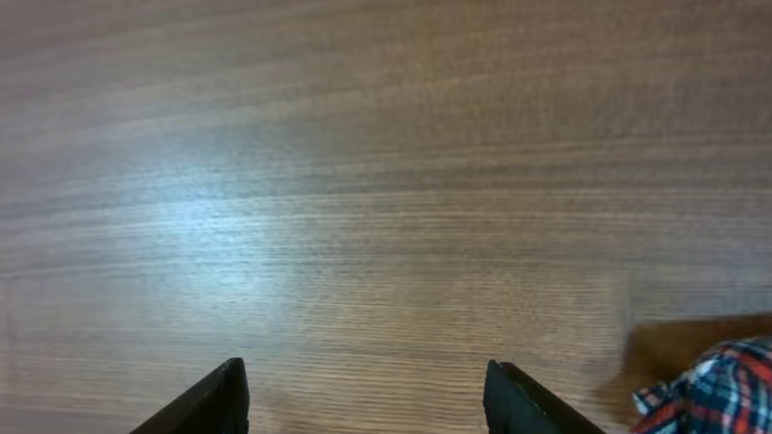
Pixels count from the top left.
- offset from gripper axis to the cloth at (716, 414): 15.1 cm to the right; 8.0 cm down
- the cloth distance along gripper axis: 6.1 cm
